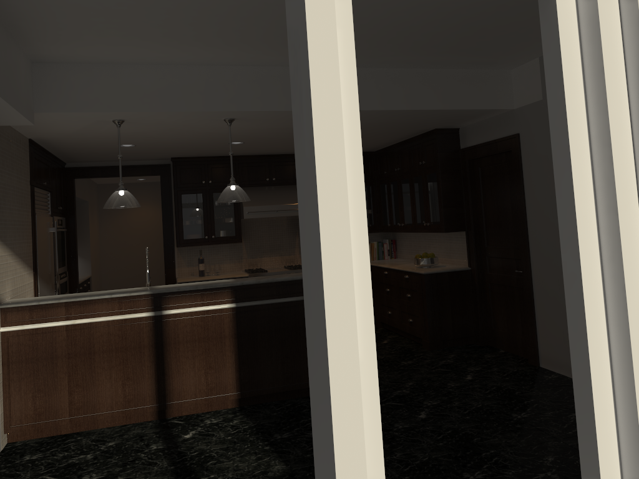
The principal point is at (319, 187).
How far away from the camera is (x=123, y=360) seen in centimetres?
454

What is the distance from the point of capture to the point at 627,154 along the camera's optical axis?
51.9 inches

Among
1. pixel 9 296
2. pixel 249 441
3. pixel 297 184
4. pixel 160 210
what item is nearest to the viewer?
pixel 297 184

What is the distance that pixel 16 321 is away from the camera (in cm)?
434

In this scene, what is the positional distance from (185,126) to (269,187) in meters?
2.72

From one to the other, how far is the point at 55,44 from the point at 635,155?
3.96 metres

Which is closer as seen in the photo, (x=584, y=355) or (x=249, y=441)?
(x=584, y=355)

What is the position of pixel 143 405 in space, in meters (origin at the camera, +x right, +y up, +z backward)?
(-1.46, -1.80, -4.55)

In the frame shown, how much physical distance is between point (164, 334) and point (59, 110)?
6.67 ft

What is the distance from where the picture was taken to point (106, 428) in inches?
178

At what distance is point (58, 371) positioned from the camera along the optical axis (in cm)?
440

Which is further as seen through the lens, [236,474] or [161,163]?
[161,163]

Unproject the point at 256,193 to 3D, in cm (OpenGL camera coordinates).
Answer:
(-90, -8, -787)

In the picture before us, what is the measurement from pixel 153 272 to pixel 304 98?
35.1 feet

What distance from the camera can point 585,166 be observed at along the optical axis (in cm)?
136

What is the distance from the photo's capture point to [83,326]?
14.6ft

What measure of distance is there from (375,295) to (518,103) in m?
3.58

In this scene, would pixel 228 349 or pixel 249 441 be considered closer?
pixel 249 441

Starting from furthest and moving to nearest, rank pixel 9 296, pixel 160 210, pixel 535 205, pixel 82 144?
pixel 160 210
pixel 82 144
pixel 535 205
pixel 9 296

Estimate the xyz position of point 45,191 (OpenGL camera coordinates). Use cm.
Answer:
(-313, -4, -629)

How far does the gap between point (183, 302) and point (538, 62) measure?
395 centimetres

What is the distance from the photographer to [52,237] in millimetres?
6448

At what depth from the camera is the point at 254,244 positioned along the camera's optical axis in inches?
323
